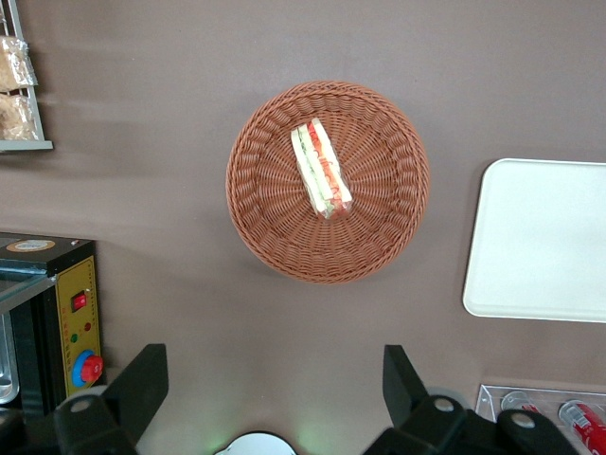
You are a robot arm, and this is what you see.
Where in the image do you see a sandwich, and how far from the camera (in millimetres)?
(321, 170), 478 mm
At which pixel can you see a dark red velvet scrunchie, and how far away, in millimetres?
I'd need a view that shows the dark red velvet scrunchie, and this one doesn't.
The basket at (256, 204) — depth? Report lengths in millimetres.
Around 579 mm
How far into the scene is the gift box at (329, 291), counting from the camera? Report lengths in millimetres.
No gift box in view, so I can't say.
